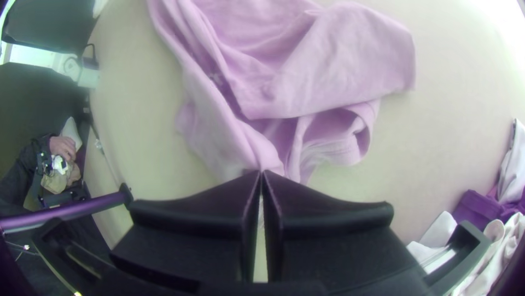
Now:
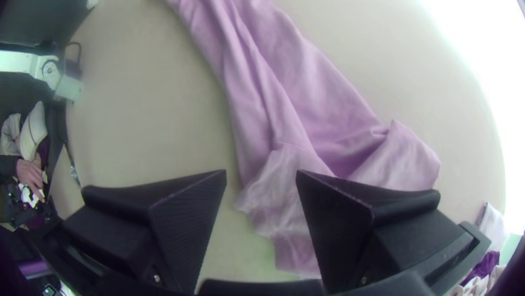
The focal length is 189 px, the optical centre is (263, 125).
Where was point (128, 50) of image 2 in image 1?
[127, 31]
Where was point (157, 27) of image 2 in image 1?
[145, 8]
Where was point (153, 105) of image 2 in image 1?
[146, 60]
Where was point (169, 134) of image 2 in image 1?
[158, 75]
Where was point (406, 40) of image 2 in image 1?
out of view
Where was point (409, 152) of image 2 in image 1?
[356, 20]
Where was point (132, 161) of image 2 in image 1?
[135, 109]
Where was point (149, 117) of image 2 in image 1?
[144, 69]
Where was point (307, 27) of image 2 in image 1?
out of view
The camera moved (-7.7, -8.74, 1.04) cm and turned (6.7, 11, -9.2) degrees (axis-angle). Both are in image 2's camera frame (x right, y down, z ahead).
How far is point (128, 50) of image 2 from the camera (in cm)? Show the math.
In image 1: (127, 31)
Lens distortion: too large to triangulate
Estimated depth ≈ 24.1 cm
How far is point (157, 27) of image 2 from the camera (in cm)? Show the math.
In image 1: (145, 8)
Lens distortion: too large to triangulate
Estimated depth ≈ 23.8 cm
